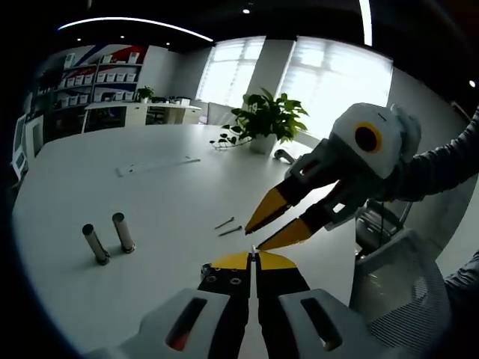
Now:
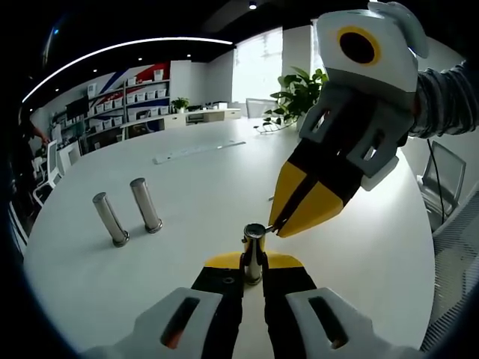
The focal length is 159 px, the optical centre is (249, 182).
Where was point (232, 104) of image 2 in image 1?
[194, 101]
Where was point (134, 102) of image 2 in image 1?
[103, 82]
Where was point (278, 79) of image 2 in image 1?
[243, 97]
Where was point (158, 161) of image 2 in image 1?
[121, 172]
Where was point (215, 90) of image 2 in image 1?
[182, 85]
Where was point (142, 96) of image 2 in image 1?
[112, 76]
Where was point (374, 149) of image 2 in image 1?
moved
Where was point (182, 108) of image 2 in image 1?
[146, 98]
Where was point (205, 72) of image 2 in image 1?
[178, 63]
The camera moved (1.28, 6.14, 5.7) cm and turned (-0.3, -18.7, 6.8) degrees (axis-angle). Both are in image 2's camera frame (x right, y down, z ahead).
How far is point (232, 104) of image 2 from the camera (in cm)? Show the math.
Match in image 1: (194, 101)
Lens distortion: too large to triangulate
Depth by eye ≈ 402.8 cm
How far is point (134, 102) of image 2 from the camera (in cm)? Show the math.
Match in image 1: (103, 82)
Lens distortion: too large to triangulate
Depth by eye ≈ 334.4 cm
